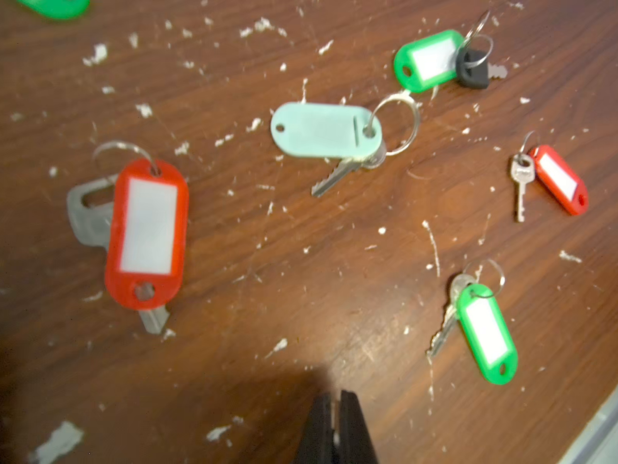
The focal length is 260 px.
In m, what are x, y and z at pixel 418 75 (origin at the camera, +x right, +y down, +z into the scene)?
(0.057, -0.075, 0.136)

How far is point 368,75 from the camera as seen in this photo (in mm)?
133

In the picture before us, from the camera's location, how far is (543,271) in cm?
14.0

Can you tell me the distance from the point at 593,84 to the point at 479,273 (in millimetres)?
168

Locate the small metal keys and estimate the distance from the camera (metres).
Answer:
(329, 181), 0.119 metres

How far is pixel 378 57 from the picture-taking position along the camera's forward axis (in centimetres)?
13.6

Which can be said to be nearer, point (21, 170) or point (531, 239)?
point (21, 170)

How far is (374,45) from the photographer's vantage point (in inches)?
5.39

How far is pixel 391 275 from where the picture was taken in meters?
0.118

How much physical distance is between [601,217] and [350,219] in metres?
0.176

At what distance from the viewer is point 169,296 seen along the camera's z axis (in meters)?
0.093

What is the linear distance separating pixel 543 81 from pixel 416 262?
0.149 m

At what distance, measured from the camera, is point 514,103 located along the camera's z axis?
15.4 cm

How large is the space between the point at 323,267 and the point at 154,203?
0.067m

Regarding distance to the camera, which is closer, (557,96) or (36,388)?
(36,388)

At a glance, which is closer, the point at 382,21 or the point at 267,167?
the point at 267,167

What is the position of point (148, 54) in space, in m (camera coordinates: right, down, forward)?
(-0.063, -0.065, 0.112)

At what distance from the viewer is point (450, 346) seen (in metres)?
0.118
